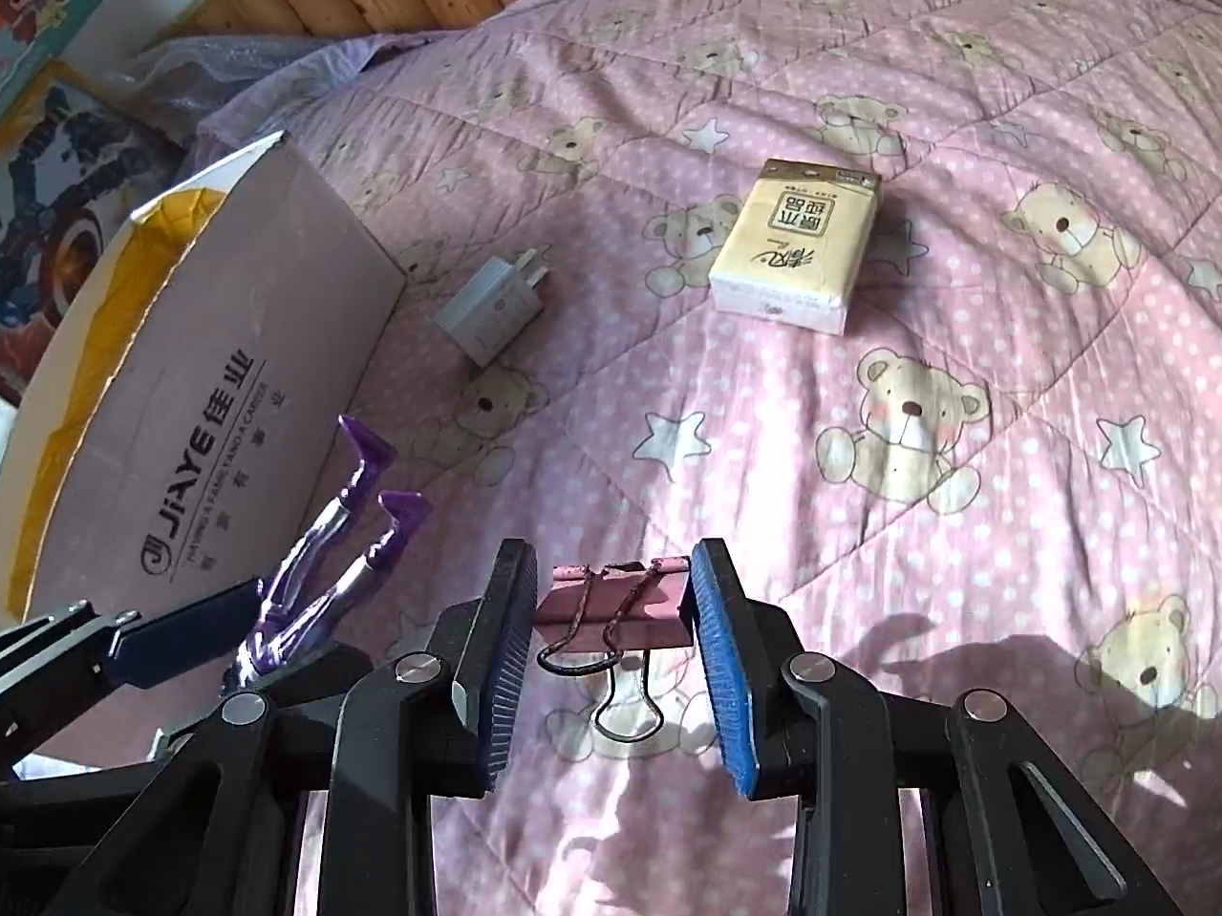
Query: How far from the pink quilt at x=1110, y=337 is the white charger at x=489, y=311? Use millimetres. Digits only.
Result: 264
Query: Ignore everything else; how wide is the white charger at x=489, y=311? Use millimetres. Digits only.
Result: 32
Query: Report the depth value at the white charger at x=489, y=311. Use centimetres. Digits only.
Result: 25.5
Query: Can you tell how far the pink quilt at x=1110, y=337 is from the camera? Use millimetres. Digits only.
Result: 167
